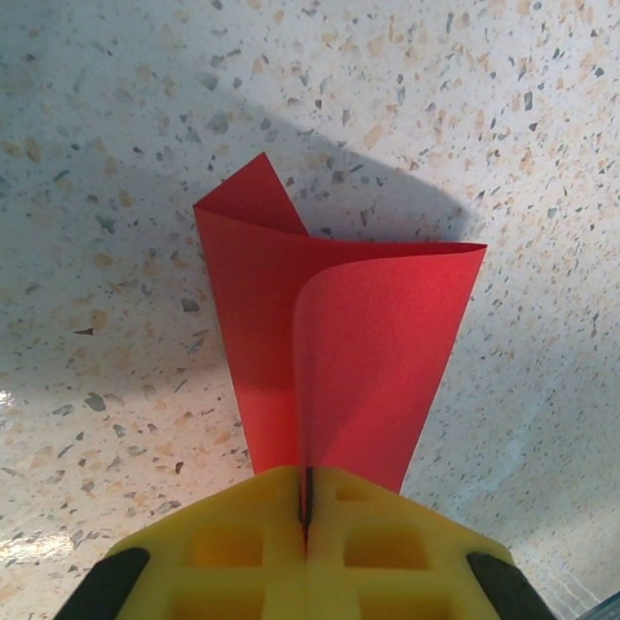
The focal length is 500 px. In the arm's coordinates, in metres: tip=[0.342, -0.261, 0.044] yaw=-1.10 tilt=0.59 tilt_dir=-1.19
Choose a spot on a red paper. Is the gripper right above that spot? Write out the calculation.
Red paper: at (341, 328)
Where the gripper would land: (233, 403)
Offset right in the picture ≈ 0.027 m
Offset up in the picture ≈ 0.013 m
Picture right, in the arm's axes = (cos(yaw), sin(yaw)) = (cos(-1.10), sin(-1.10)) = (0.454, -0.891)
Picture up, in the arm's axes = (-sin(yaw), cos(yaw)) = (0.891, 0.454)
Move = offset right * picture right + offset up * picture up = 0.027 * (0.454, -0.891) + 0.013 * (0.891, 0.454) = (0.024, -0.018) m
Goal = tip + move = (0.342, -0.261) + (0.024, -0.018) = (0.366, -0.279) m
Distance to move = sqrt(0.024^2 + (-0.018)^2) = 0.030 m
Lined up (within 0.02 m)? 0.030 >= 0.02, so no
